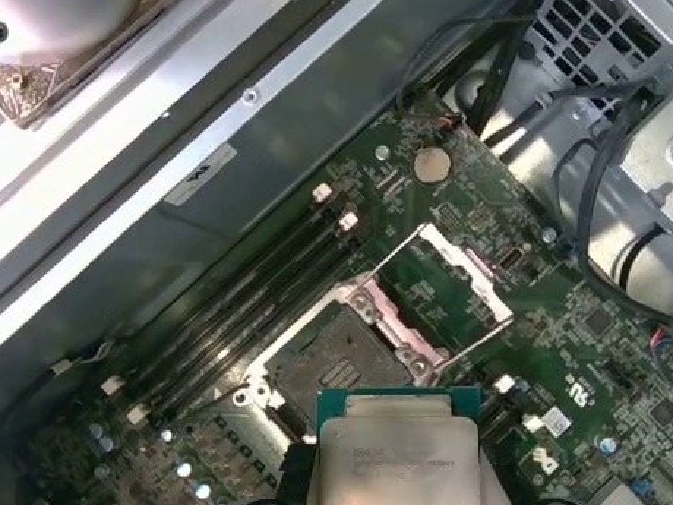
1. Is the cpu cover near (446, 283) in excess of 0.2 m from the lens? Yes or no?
yes
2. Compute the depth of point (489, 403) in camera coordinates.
0.301 m
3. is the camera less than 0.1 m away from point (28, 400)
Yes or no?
no
